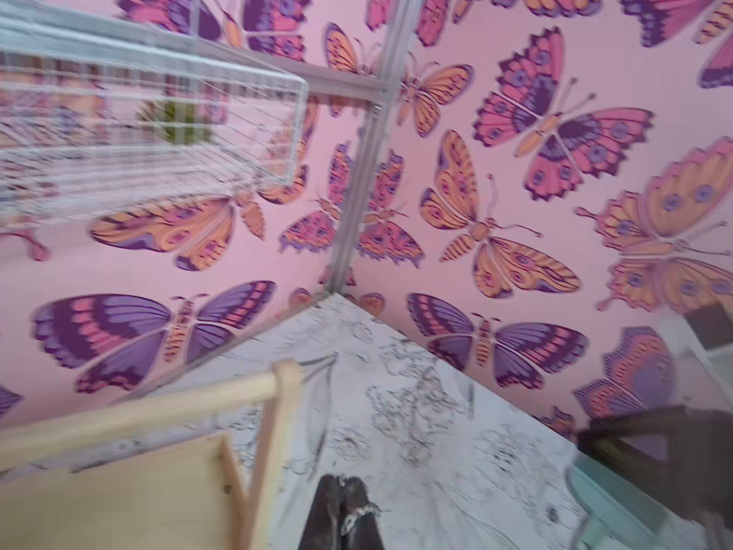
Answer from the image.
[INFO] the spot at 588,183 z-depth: 587 mm
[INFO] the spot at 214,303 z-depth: 554 mm
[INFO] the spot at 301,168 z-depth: 600 mm
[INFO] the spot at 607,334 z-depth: 622 mm
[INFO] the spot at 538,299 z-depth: 670 mm
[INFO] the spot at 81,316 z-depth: 390 mm
